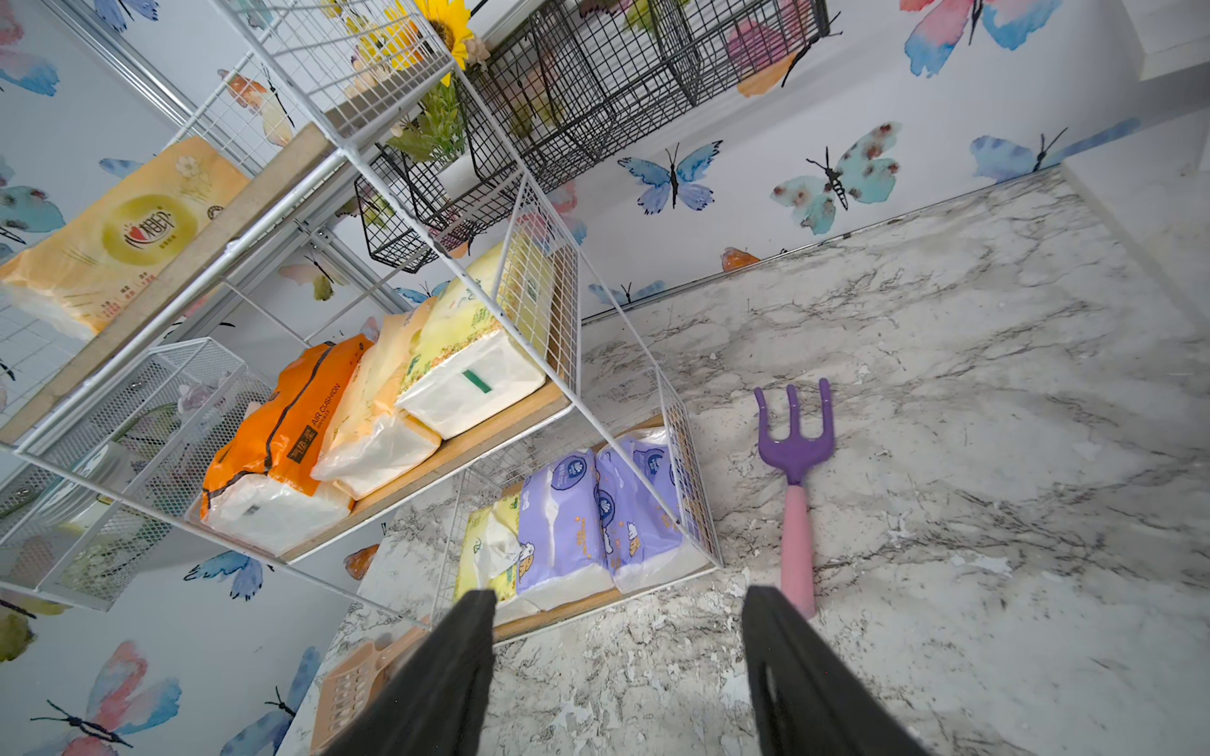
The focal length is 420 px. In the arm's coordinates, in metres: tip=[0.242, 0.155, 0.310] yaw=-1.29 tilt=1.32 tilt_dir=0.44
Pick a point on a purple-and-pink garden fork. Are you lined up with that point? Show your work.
Purple-and-pink garden fork: pixel (795, 483)
Spot straight below the gripper: below the image
Error right in the image ~ 0.023 m
Error up in the image ~ 0.191 m
Image right, in the arm's axes = (cos(yaw), sin(yaw)) = (cos(-1.29), sin(-1.29)) = (0.277, -0.961)
Image up, in the arm's axes = (-sin(yaw), cos(yaw)) = (0.961, 0.277)
Move = error right * image right + error up * image up = 0.023 * (0.277, -0.961) + 0.191 * (0.961, 0.277) = (0.190, 0.031) m
New position = tip + move = (0.242, 0.155) + (0.190, 0.031) = (0.432, 0.186) m
Length of the move = sqrt(0.190**2 + 0.031**2) = 0.193 m
Lined up (within 0.02 m)? 0.193 >= 0.02, so no
